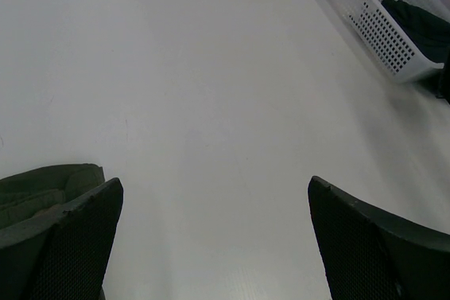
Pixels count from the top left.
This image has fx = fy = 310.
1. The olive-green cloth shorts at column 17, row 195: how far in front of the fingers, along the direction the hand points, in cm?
10.7
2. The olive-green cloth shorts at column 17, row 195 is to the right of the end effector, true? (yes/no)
No.
